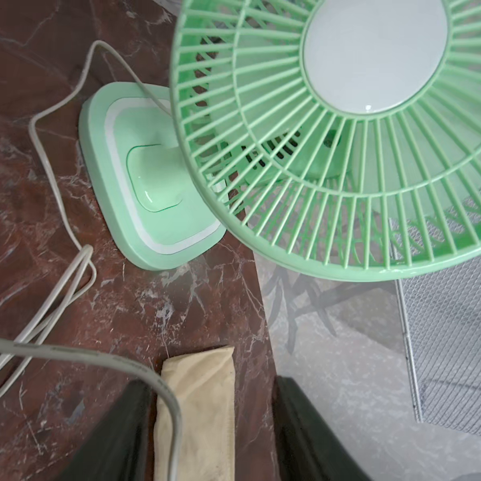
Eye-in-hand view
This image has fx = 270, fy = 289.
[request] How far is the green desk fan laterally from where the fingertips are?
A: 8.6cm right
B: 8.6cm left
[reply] A
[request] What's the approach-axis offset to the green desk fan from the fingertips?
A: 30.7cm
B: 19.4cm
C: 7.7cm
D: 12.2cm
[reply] C
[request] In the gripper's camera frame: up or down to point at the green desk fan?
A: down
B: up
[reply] B
